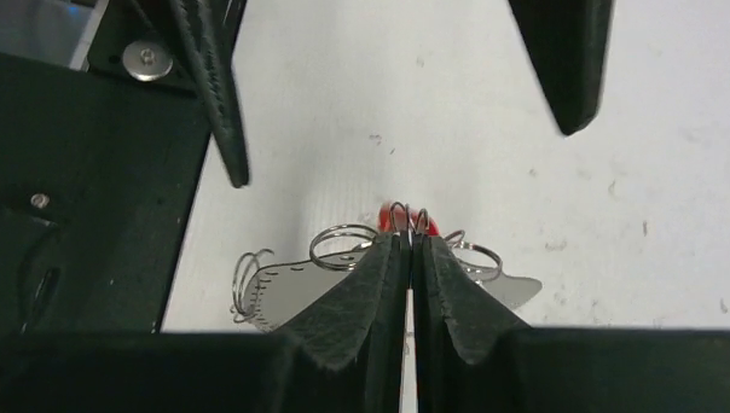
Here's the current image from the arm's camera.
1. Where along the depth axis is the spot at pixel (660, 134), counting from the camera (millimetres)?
Roughly 456 millimetres.
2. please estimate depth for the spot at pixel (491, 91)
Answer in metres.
Roughly 0.421 metres.
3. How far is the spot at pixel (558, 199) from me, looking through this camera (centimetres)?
Roughly 40.2 centimetres.
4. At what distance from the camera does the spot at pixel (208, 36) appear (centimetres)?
Roughly 10.5 centimetres.
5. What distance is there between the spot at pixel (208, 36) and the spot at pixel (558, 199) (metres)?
Roughly 0.350 metres.
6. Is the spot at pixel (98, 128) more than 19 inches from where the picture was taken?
No.
